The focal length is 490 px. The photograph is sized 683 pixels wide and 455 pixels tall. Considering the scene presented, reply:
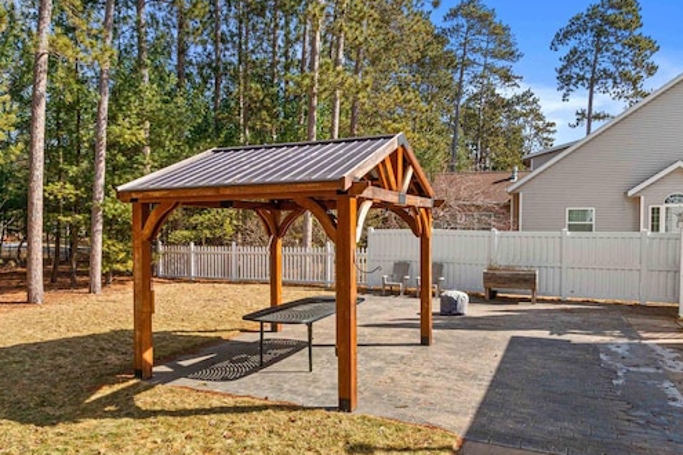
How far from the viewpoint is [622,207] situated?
54.5 feet

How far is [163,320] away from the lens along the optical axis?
361 inches

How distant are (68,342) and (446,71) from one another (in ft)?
103

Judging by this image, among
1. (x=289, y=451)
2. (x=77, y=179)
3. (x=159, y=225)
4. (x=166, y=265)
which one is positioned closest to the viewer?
(x=289, y=451)

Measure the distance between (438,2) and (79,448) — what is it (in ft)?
65.9

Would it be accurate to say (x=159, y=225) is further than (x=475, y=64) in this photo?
No

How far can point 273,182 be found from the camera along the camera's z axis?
15.6ft

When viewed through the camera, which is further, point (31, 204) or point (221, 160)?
point (31, 204)

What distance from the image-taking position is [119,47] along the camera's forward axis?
17.2 meters

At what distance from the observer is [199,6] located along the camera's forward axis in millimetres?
14041

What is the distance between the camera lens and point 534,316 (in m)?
9.63

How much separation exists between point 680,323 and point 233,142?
575 inches

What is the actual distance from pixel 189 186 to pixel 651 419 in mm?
5016

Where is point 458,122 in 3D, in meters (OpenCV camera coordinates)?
(8.51, -7.63, 35.19)

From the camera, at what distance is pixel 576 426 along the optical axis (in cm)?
419

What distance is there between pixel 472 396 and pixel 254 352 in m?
3.21

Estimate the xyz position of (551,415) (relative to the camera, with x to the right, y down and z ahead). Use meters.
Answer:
(1.95, 1.75, 4.44)

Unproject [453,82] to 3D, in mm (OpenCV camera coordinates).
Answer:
(8000, -10381, 34753)

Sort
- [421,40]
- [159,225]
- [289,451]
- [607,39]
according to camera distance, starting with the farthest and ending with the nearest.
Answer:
[607,39] → [421,40] → [159,225] → [289,451]

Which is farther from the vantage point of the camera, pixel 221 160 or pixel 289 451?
pixel 221 160

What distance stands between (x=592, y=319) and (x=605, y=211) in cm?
904

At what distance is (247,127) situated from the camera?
18.5m

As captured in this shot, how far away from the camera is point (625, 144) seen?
16492mm
